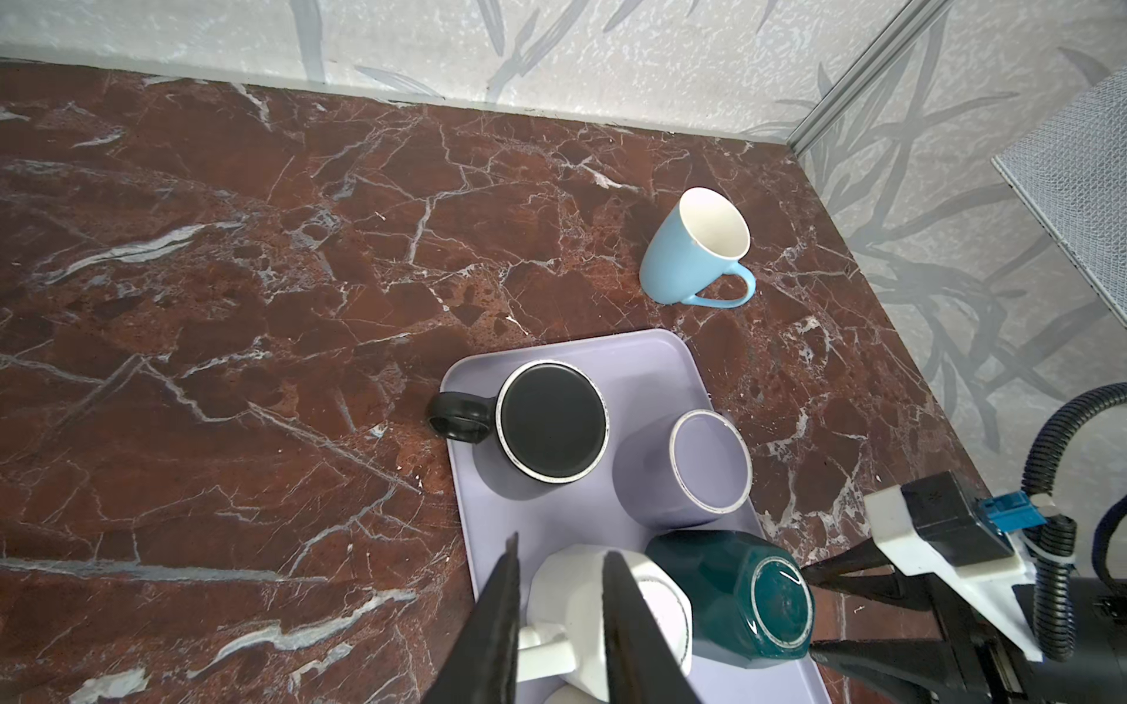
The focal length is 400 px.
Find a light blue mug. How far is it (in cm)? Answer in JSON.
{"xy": [675, 257], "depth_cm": 40.3}
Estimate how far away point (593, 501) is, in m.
0.348
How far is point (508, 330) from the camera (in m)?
0.391
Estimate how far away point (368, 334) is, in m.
0.343
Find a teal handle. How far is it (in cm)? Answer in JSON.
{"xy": [737, 267], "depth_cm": 39.4}
